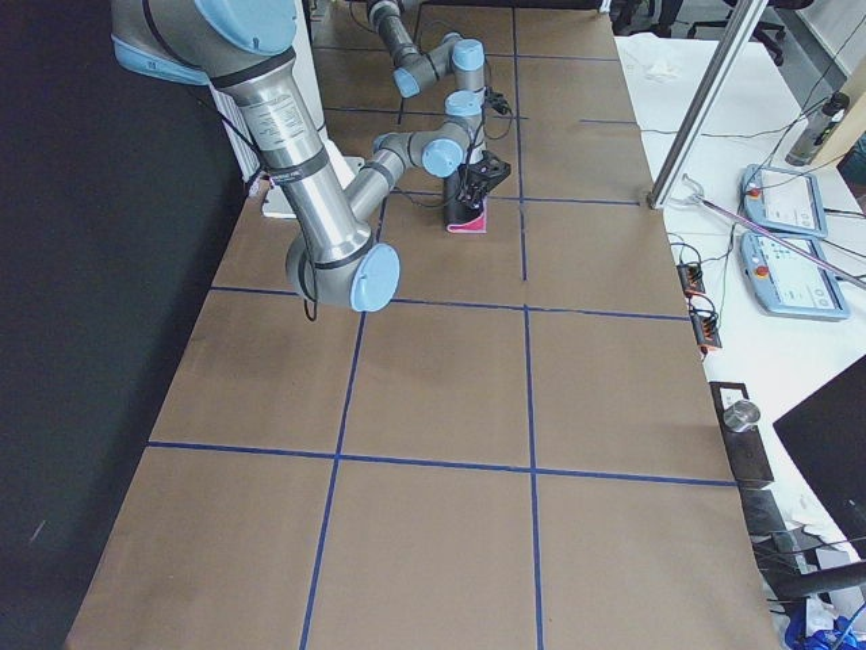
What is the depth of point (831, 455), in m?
0.88
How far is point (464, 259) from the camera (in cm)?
132.7
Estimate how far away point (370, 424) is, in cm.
106.1
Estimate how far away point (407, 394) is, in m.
1.10
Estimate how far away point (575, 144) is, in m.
1.61
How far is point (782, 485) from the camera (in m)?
1.09
